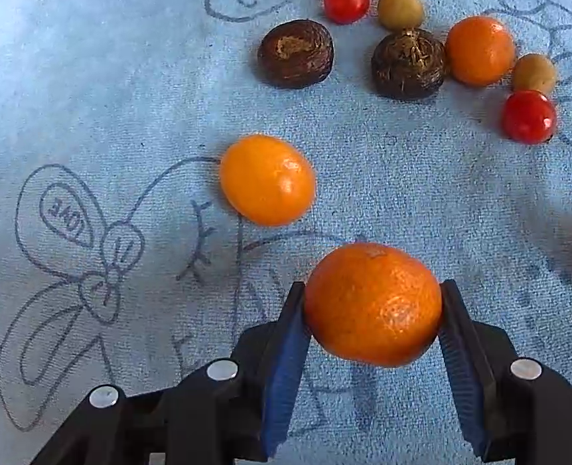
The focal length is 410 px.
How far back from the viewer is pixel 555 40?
192 mm

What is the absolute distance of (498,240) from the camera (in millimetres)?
173

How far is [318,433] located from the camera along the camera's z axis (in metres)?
0.16

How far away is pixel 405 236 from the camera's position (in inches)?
7.03

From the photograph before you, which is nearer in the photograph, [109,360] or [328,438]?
[328,438]

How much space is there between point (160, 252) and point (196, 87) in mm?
89

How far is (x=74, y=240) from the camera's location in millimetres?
198

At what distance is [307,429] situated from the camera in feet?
0.53

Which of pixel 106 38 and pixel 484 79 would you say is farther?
pixel 106 38

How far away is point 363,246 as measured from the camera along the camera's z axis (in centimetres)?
10.5

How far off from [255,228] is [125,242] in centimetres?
6.7

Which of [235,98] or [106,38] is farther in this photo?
[106,38]

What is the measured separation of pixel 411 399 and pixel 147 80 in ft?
0.70

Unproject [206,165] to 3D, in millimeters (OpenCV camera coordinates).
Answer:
(-40, -32, 199)

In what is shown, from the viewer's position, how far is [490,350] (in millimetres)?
79

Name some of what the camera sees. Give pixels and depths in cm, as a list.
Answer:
- orange mandarin [373, 305]: 9.4 cm
- blue cloth [113, 82]: 22.0 cm

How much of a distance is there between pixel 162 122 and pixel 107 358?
0.405 ft

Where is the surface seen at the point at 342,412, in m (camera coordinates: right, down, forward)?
(0.021, 0.077, 0.161)
